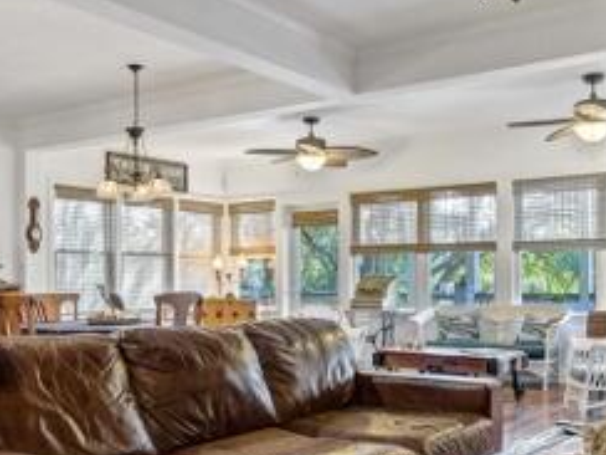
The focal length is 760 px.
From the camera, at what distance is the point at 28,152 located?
7.77m

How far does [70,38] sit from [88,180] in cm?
357

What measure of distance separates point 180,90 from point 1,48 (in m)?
1.42

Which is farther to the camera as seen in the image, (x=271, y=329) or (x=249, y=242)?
(x=249, y=242)

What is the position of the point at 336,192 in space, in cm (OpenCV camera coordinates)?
(44, -40, 949)

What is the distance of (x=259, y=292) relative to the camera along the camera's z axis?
403 inches

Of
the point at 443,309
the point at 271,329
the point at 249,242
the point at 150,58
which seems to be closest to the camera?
the point at 271,329

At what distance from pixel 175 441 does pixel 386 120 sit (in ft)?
17.7

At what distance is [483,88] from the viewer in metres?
6.30

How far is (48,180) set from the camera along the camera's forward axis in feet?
27.2

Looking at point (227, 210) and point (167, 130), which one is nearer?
point (167, 130)

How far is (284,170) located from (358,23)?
4956 mm

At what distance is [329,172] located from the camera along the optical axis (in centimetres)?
956

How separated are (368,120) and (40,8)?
3.70m

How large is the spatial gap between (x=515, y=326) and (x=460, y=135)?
7.24 feet

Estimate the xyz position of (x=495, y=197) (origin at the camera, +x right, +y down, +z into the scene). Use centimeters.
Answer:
(212, -31, 820)

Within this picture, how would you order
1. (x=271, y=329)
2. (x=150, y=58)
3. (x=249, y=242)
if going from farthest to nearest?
(x=249, y=242), (x=150, y=58), (x=271, y=329)

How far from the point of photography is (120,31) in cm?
523

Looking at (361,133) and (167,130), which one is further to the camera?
(361,133)

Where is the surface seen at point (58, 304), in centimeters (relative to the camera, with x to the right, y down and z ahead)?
(-223, 73, 709)

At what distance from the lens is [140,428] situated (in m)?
2.83

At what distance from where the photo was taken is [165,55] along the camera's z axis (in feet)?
18.7

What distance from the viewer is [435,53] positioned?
5.09 meters
